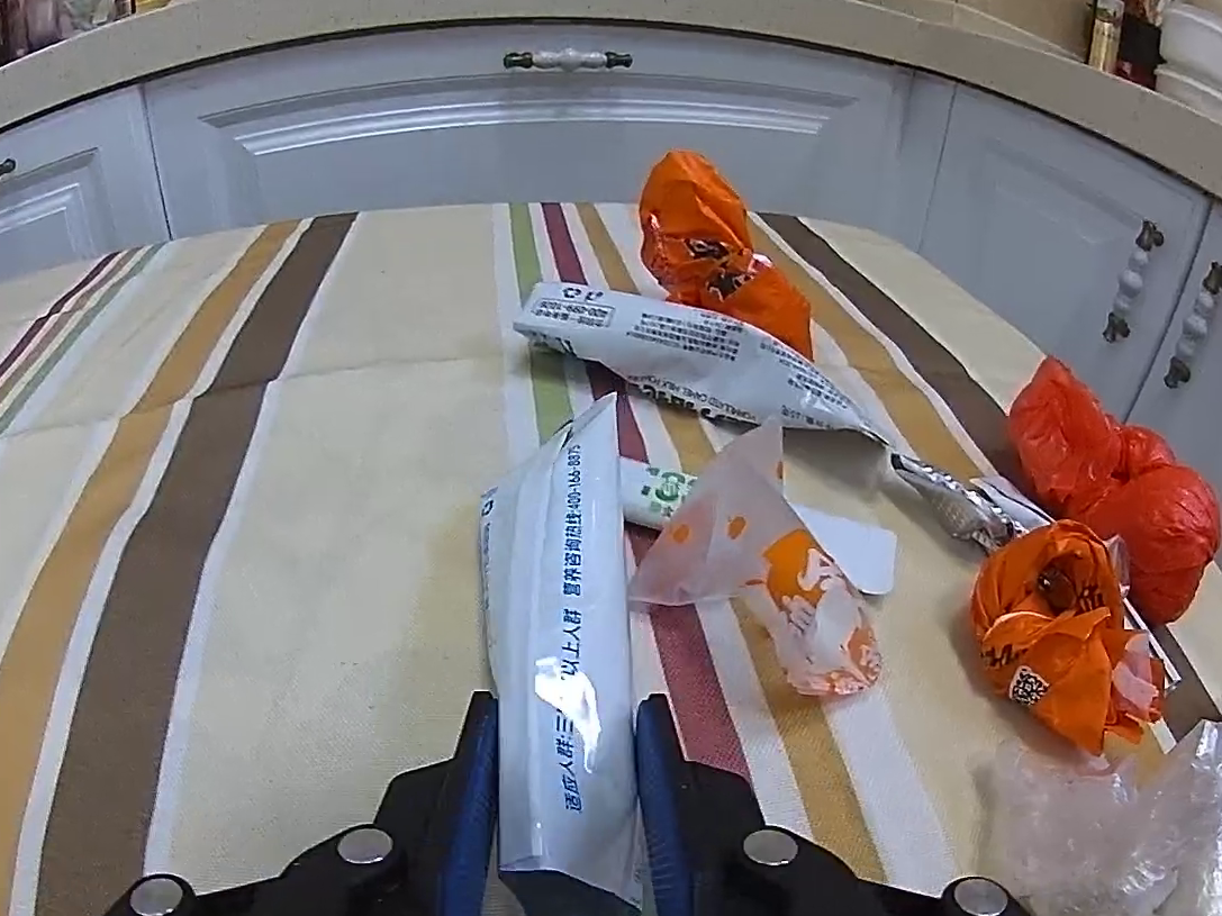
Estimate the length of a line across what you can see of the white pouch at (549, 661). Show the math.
True size: about 2.5 cm
Edge pixels: (490, 665), (629, 657)
Size in pixels = sqrt((629 - 490)^2 + (665 - 657)^2) = 139 px
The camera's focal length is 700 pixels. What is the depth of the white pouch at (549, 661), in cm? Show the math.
Depth = focal length * true size / size in pixels = 700 * 2.5 / 139 = 12.6 cm
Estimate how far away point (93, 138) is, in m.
0.432
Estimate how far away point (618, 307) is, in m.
0.219
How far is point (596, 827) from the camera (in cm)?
10.4
